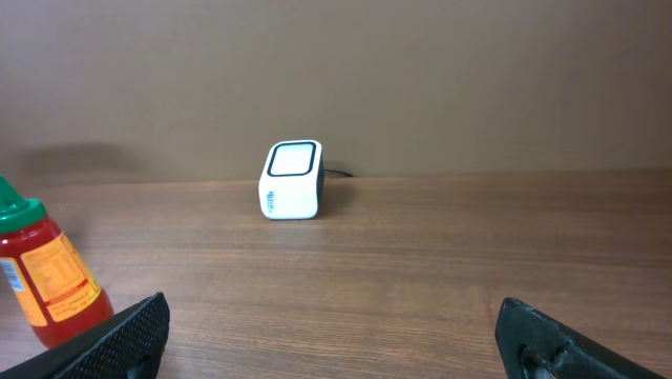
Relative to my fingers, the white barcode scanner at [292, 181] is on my left.
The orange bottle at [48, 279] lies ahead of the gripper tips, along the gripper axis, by 6.3 inches.
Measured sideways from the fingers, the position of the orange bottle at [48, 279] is 9.7 inches to the left.
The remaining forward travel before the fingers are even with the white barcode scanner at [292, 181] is 15.5 inches.
